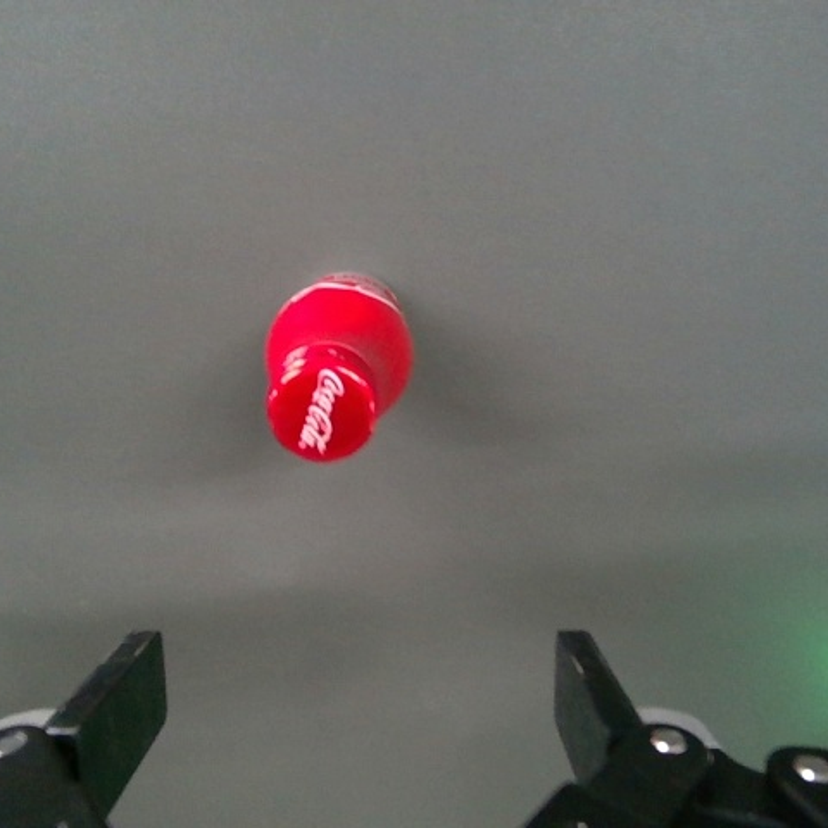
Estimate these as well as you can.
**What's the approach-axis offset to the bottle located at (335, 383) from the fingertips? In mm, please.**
approximately 42 mm

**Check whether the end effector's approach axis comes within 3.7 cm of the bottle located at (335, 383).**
no

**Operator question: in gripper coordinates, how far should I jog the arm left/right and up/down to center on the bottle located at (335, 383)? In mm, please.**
left: 7 mm / up: 57 mm

